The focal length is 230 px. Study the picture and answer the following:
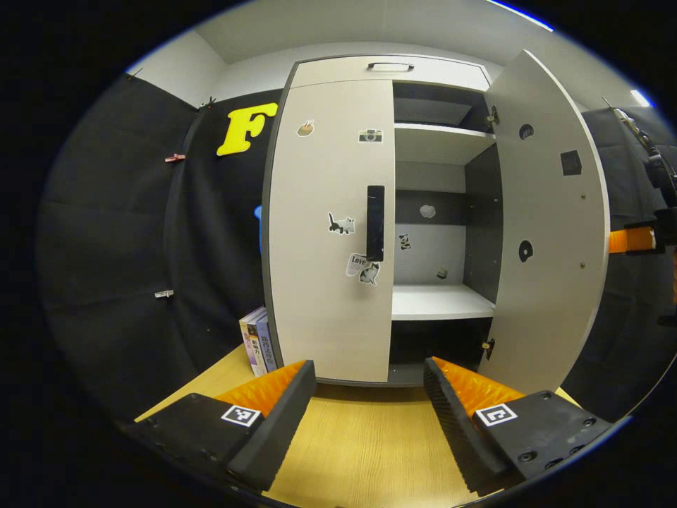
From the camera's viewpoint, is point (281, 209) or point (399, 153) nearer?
point (281, 209)

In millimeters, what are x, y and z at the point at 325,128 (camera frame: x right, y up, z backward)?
(-37, 302, -414)

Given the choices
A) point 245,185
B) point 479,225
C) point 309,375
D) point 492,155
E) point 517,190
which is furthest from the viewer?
point 245,185

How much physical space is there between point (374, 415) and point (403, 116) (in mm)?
1004

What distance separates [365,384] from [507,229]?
0.522m

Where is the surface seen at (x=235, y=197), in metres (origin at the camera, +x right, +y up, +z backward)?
(-0.459, 0.277, -0.897)

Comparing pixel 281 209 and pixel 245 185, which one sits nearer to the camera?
pixel 281 209

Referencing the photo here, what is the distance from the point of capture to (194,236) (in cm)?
91.6

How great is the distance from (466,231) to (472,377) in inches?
25.73

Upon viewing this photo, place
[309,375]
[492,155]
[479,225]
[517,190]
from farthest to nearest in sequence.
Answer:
1. [479,225]
2. [492,155]
3. [517,190]
4. [309,375]

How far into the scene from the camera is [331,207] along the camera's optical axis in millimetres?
428

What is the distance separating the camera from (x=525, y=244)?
11.71 inches

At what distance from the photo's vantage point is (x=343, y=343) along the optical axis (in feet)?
1.510

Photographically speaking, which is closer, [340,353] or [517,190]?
[517,190]

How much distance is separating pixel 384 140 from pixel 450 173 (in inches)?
14.24

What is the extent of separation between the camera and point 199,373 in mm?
877

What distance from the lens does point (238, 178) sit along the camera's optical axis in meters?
0.887

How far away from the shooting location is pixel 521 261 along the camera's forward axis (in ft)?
1.013

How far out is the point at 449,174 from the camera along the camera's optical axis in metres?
0.628

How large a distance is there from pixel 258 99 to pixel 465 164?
1.037m

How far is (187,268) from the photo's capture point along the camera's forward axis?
0.923 meters

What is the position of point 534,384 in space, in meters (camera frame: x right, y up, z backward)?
(0.314, -0.251, -0.202)

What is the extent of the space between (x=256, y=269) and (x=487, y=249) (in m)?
0.863
